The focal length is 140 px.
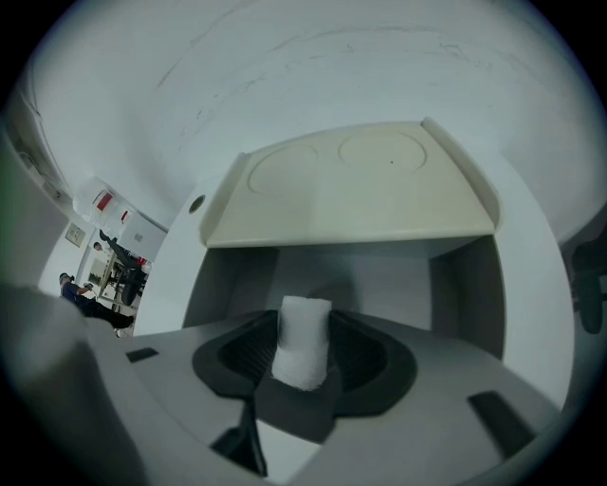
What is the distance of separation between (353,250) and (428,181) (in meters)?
0.079

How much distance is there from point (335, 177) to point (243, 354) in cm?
11.9

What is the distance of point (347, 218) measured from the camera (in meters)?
0.077

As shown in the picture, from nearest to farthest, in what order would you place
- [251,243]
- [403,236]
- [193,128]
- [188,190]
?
[403,236] → [251,243] → [193,128] → [188,190]

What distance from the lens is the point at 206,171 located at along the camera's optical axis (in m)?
0.350

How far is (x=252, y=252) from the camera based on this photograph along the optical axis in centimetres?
16.6

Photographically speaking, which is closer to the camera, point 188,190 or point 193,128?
point 193,128

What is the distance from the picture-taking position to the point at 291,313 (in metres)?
0.094

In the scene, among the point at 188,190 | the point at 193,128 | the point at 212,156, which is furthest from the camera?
the point at 188,190

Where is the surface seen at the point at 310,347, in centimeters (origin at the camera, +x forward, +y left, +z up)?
(8.4, -0.5, -7.3)

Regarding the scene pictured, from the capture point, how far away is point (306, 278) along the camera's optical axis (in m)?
0.133

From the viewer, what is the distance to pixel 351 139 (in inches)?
4.40

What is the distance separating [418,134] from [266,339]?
20.2cm

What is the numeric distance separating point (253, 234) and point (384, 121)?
0.278 m

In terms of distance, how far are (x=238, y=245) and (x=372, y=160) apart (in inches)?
4.57

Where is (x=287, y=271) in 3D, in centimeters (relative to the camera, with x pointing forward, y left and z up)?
(14.3, 1.6, -3.1)

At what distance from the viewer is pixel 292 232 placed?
0.085 meters

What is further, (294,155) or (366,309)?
(294,155)

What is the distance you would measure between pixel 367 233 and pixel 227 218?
0.112m

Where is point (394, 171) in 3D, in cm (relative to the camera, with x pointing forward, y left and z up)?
(8.0, -6.0, 4.6)

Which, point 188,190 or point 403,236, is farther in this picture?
point 188,190

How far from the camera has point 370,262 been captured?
119 millimetres

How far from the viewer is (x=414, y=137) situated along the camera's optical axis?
89mm
